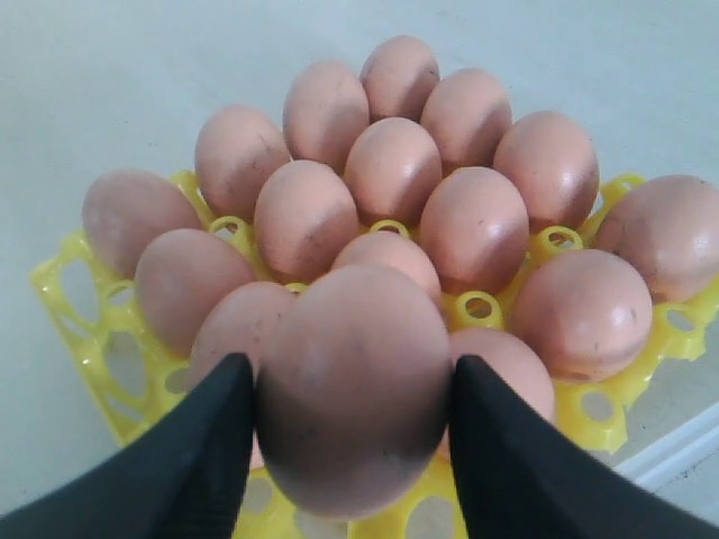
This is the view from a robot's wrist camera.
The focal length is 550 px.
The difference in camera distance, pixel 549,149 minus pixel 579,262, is forty-two millimetres.
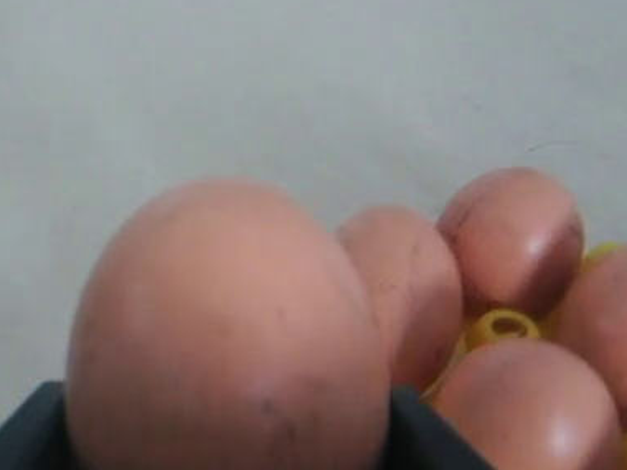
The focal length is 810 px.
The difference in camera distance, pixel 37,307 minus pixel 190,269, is two hundred fourteen millimetres.
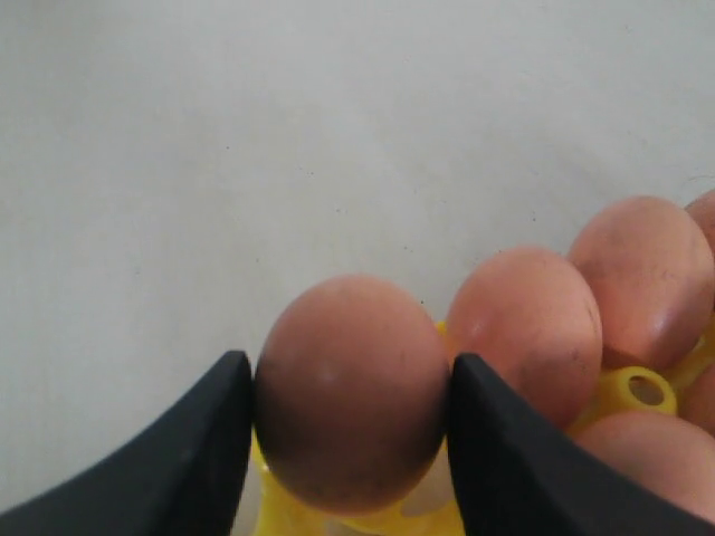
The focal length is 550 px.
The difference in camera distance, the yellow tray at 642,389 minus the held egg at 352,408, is fifty-five millimetres.
